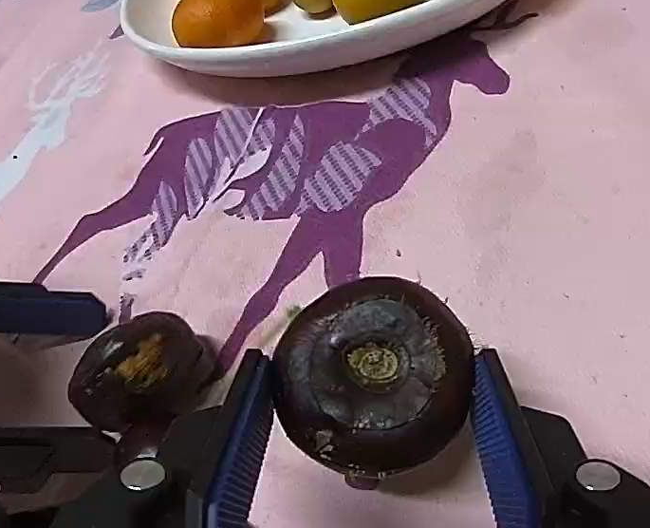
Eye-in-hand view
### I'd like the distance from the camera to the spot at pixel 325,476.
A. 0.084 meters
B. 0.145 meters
B

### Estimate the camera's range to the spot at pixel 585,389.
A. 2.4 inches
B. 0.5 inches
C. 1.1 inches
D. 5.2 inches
D

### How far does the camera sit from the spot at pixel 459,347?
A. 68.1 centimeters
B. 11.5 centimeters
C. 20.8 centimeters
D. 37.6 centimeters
B

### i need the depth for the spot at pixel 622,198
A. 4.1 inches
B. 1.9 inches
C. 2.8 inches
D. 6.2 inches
D

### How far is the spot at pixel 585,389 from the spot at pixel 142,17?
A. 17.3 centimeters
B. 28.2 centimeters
B

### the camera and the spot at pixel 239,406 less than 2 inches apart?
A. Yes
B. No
B

